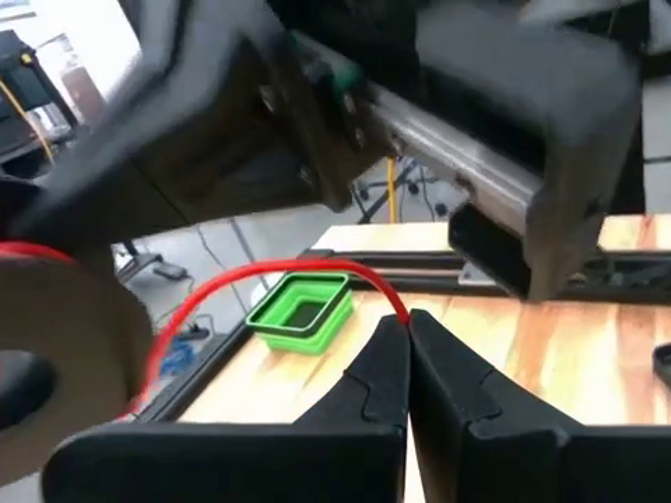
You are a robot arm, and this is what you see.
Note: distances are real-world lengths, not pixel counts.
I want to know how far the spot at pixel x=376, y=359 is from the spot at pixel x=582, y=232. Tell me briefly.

Straight line: 4.3 cm.

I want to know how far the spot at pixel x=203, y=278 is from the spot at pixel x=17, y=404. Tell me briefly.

Straight line: 269.8 cm.

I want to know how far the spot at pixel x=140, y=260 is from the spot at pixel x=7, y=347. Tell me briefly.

Straight line: 313.9 cm.

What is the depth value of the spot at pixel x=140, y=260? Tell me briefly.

Around 299.7 cm.

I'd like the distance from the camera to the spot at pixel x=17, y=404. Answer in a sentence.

The depth is 9.6 cm.

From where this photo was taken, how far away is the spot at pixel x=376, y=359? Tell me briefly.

Around 7.7 cm.

